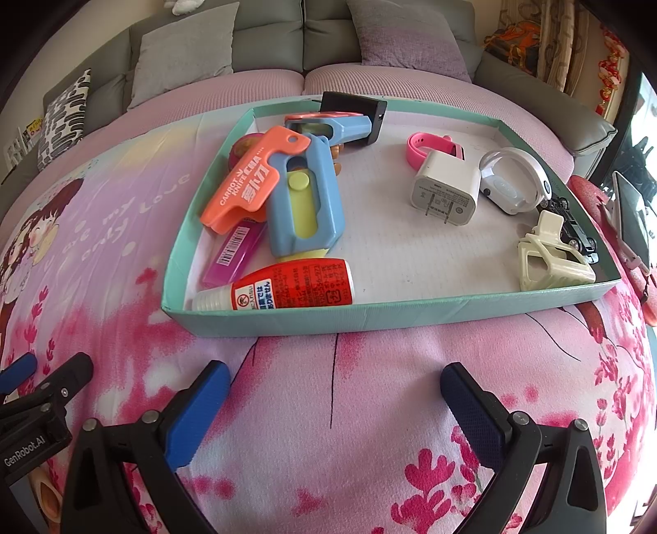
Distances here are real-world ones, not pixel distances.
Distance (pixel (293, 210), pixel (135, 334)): 4.4 inches
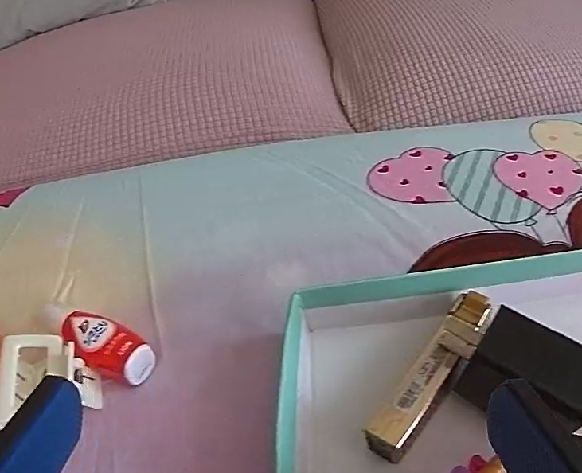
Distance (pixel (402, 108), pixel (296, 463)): 12.9 inches
